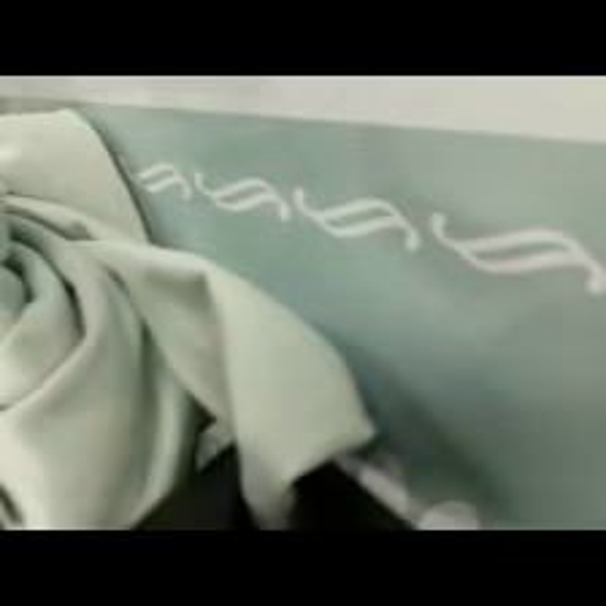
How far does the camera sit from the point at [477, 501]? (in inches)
5.5in

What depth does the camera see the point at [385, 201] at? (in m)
0.130m

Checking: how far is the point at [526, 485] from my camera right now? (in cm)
12.8cm

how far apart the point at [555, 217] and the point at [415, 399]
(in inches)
2.0in

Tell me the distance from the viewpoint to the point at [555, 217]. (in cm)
10.8cm

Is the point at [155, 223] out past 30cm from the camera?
no

